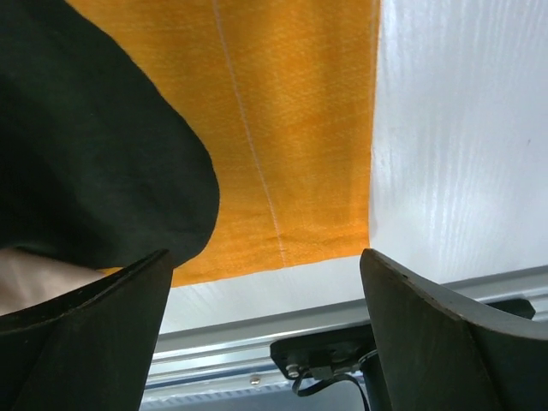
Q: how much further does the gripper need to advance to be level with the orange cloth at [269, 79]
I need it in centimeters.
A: 2.4 cm
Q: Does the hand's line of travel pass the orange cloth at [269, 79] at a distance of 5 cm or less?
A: no
